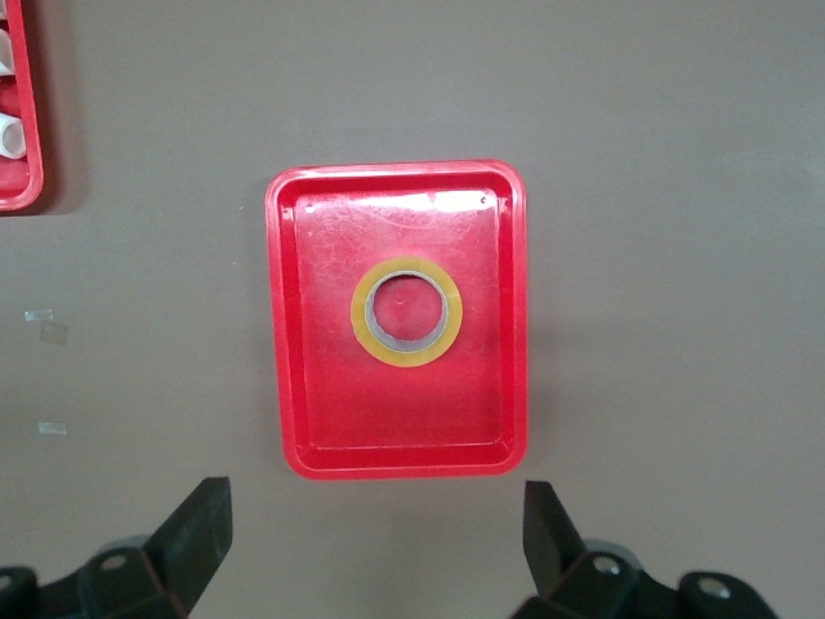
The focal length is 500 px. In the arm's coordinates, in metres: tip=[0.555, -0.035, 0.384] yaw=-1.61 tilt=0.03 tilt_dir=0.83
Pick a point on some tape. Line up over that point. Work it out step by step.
Tape: at (406, 312)
Spot straight below the gripper: (410, 331)
Gap right in the picture ≈ -0.004 m
Gap up in the picture ≈ 0.020 m
Picture right, in the arm's axes = (cos(yaw), sin(yaw)) = (cos(-1.61), sin(-1.61)) = (-0.039, -0.999)
Picture up, in the arm's axes = (-sin(yaw), cos(yaw)) = (0.999, -0.039)
Move = gap right × picture right + gap up × picture up = -0.004 × (-0.039, -0.999) + 0.020 × (0.999, -0.039) = (0.020, 0.003) m
Goal = tip + move = (0.555, -0.035) + (0.020, 0.003) = (0.575, -0.032) m
Length of the move = √(0.020² + 0.003²) = 0.02022 m
Already lined up (within 0.02 m)? 0.02022 ≥ 0.02, so no
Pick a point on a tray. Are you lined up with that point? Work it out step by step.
Tray: at (288, 323)
Spot straight below the gripper: (410, 331)
Gap right in the picture ≈ -0.128 m
Gap up in the picture ≈ 0.013 m
Picture right, in the arm's axes = (cos(yaw), sin(yaw)) = (cos(-1.61), sin(-1.61)) = (-0.039, -0.999)
Picture up, in the arm's axes = (-sin(yaw), cos(yaw)) = (0.999, -0.039)
Move = gap right × picture right + gap up × picture up = -0.128 × (-0.039, -0.999) + 0.013 × (0.999, -0.039) = (0.018, 0.127) m
Goal = tip + move = (0.555, -0.035) + (0.018, 0.127) = (0.573, 0.092) m
Length of the move = √(0.018² + 0.127²) = 0.128 m
Lined up (within 0.02 m)? 0.128 ≥ 0.02, so no
